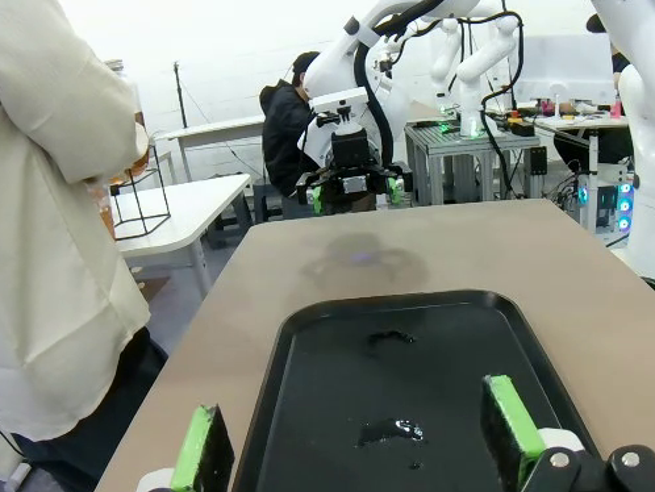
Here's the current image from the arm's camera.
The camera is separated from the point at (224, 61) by 380.6 centimeters.
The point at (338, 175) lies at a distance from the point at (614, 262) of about 40.9 centimeters.
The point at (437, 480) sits 30.9 centimeters from the camera.
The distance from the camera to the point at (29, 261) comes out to 40.2 centimeters.
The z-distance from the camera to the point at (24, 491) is 126.0 centimeters.
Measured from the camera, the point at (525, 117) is 256.9 centimeters away.
